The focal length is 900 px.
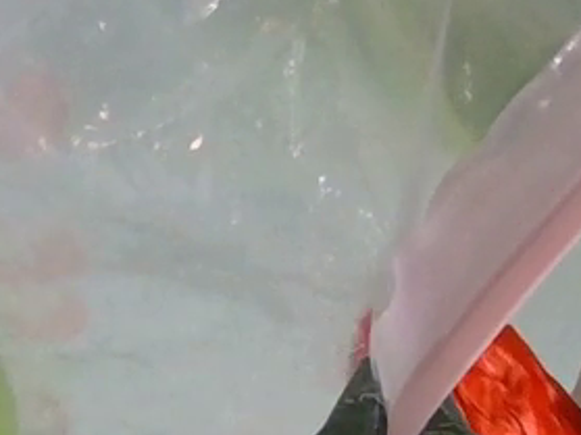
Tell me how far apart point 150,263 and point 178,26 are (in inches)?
3.59

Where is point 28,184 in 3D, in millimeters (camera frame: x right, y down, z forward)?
(-93, -12, 340)

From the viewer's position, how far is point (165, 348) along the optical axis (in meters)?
0.359

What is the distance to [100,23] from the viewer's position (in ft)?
1.135

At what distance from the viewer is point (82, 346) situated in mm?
349

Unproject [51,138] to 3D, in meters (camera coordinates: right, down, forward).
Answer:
(-0.086, -0.028, 0.342)

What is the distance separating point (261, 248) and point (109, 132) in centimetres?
7.2

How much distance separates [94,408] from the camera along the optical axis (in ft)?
1.161

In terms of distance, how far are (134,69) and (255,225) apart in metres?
0.074

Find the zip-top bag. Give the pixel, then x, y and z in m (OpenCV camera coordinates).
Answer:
(146, 71), at (-0.053, -0.055, 0.352)

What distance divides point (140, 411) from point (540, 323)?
191 millimetres

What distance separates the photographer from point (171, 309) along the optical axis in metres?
0.356

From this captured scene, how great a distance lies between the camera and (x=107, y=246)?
0.346m

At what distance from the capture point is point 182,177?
0.354 meters

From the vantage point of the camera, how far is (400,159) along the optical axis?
0.369 meters
